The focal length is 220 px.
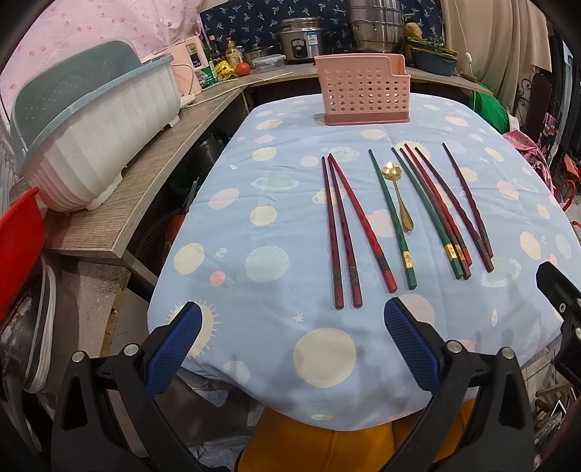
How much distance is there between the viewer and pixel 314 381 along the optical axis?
15.3 cm

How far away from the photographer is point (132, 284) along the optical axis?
0.312 m

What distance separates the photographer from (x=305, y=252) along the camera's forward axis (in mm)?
234

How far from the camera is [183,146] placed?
1.111 feet

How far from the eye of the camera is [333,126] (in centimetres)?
40.4

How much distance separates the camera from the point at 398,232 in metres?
0.221

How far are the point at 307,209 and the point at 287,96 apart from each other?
79.0 centimetres

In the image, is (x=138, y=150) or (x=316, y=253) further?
(x=138, y=150)

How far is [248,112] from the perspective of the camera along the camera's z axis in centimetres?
78.9

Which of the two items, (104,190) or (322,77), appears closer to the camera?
(104,190)

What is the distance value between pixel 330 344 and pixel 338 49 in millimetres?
1490

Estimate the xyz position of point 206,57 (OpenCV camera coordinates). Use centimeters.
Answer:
(-32.3, -67.5, 60.2)

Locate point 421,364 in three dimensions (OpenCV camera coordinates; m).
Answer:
(0.052, 0.051, 0.067)

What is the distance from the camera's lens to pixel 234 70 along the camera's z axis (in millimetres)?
865

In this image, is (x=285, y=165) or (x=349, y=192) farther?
(x=285, y=165)

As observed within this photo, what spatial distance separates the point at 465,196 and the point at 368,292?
205 mm

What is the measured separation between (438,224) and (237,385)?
0.878 ft

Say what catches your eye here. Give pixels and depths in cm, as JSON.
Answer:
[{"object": "small gold spoon", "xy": [399, 196], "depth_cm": 25.7}, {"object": "blue spotted tablecloth", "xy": [276, 225], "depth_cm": 26.5}, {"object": "pink perforated utensil holder", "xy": [363, 94], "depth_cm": 34.8}, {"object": "wooden counter", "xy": [153, 189], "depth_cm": 27.1}]
